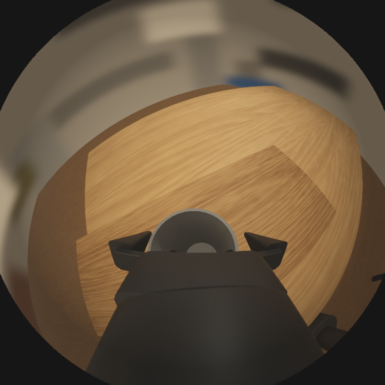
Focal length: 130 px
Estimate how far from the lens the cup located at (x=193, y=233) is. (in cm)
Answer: 17 cm
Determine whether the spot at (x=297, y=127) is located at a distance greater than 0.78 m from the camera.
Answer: nope
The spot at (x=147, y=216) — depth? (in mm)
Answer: 256 mm
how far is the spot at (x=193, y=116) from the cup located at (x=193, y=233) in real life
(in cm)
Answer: 48 cm
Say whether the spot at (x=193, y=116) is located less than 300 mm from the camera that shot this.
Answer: nope
